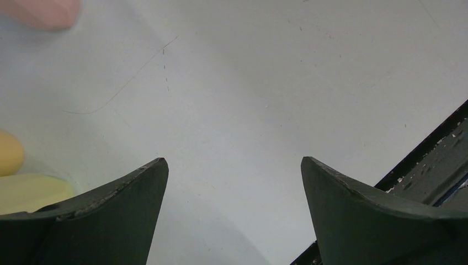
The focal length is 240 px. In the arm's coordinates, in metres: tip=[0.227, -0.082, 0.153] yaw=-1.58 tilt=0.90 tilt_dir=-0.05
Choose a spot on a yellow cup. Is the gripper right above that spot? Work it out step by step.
Yellow cup: at (28, 190)
Spot straight below the gripper: (228, 151)
Gap right in the picture ~ -0.184 m
Gap up in the picture ~ -0.031 m
Picture right, in the arm's axes = (cos(yaw), sin(yaw)) = (cos(-1.58), sin(-1.58)) = (-0.009, -1.000)
Picture up, in the arm's axes = (-sin(yaw), cos(yaw)) = (1.000, -0.009)
Move = gap right * picture right + gap up * picture up = -0.184 * (-0.009, -1.000) + (-0.031) * (1.000, -0.009) = (-0.029, 0.184) m
Goal = tip + move = (0.227, -0.082) + (-0.029, 0.184) = (0.198, 0.102) m
Distance to move = sqrt((-0.029)**2 + 0.184**2) = 0.186 m
Lined up (within 0.02 m)? 0.186 >= 0.02, so no
